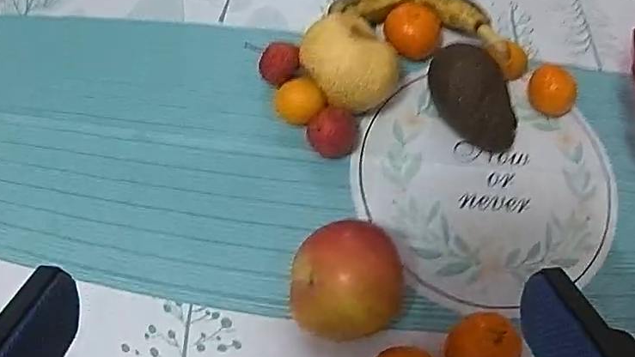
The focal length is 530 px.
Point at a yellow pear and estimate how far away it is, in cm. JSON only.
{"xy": [349, 63], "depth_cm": 33.8}
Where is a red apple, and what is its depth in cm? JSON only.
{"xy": [346, 280], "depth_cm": 25.6}
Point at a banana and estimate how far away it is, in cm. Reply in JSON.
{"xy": [451, 6], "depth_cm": 40.6}
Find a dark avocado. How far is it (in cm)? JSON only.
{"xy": [471, 95], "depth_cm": 33.6}
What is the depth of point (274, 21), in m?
0.437
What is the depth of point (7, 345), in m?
0.078
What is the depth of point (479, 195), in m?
0.346
